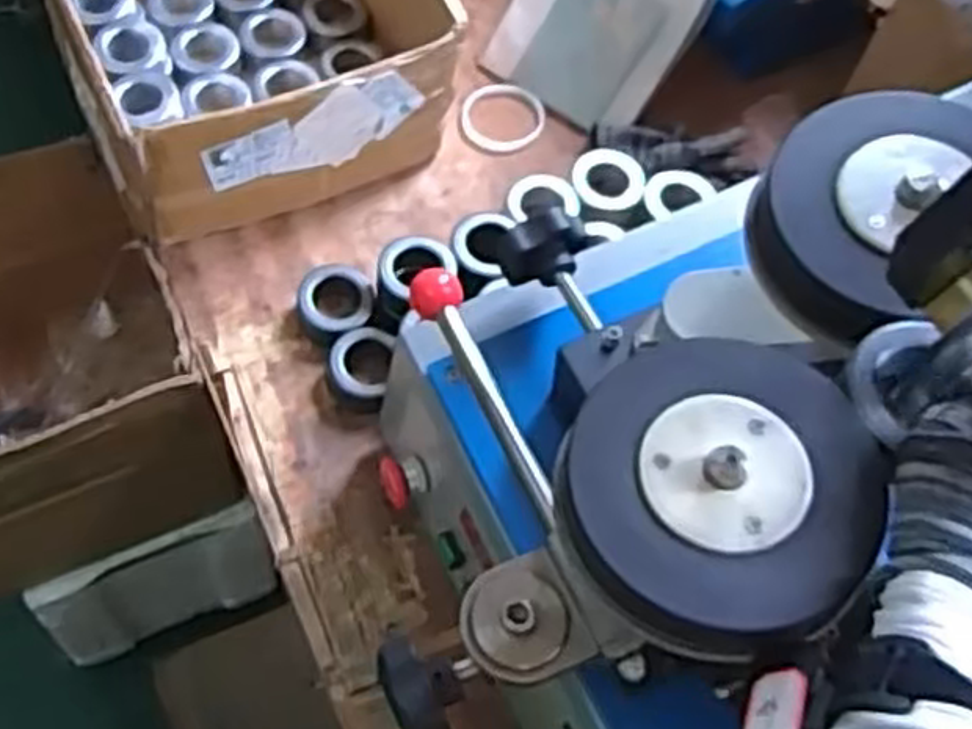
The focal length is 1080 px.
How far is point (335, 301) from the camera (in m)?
0.97
